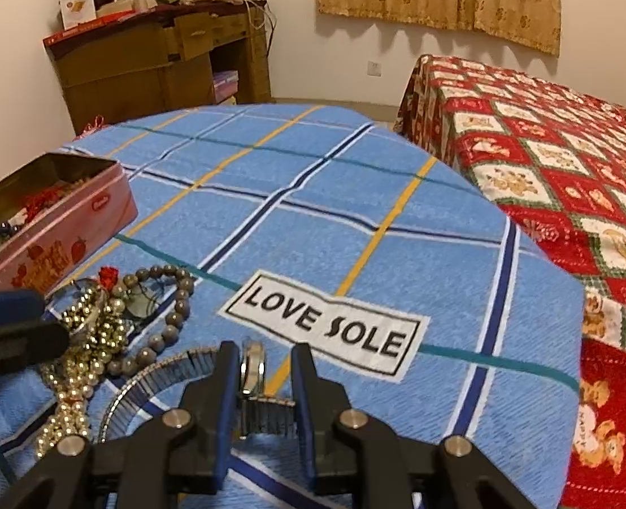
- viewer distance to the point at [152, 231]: 224 millimetres
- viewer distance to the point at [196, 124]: 377 millimetres
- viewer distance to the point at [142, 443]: 61 millimetres
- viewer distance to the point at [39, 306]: 128 millimetres
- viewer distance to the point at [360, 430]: 74 millimetres
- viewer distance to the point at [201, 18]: 1035 millimetres
